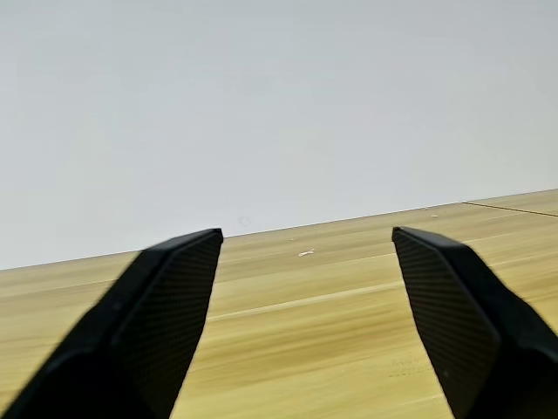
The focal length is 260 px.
the surface at [130, 154] depth value (mm):
676
closer to viewer the surface at [235, 114] vs the surface at [355, 324]:
surface at [355, 324]
the surface at [235, 114] ↔ the surface at [282, 356] distance (mm):
591
3D dist the surface at [435, 209] to the surface at [130, 154] (mm):
845
